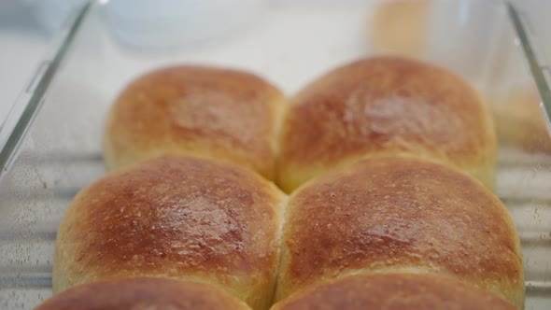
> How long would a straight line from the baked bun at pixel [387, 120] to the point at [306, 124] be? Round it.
The distance is about 3 centimeters.
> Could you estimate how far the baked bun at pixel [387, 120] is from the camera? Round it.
The depth is 30 centimeters.
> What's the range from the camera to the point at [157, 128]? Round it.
The point at [157, 128] sits about 31 centimeters away.
